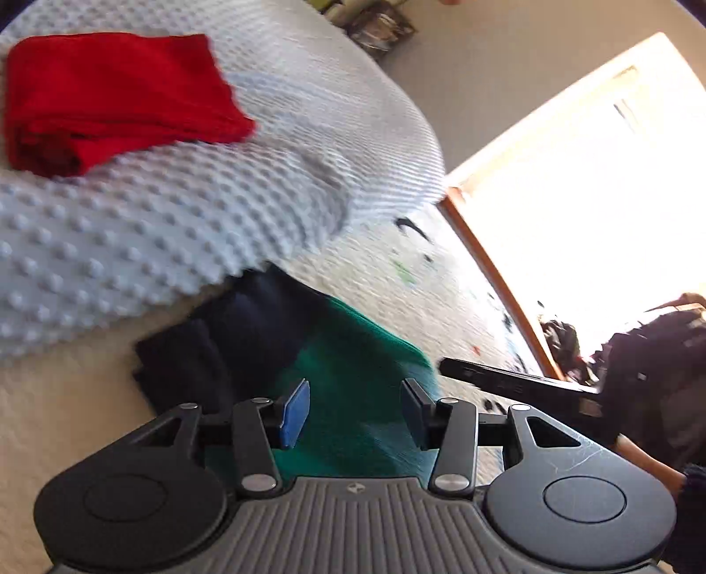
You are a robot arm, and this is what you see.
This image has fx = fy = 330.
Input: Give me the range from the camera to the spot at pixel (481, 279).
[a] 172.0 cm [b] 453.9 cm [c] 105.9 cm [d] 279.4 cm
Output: [c] 105.9 cm
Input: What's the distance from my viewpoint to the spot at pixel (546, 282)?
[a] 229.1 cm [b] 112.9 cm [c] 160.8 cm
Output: [a] 229.1 cm
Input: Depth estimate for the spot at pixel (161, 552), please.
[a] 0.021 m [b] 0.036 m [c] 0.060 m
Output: [b] 0.036 m
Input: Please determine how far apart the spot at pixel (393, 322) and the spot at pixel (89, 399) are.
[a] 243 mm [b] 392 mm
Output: [b] 392 mm
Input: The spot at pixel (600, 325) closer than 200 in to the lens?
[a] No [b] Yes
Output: [b] Yes
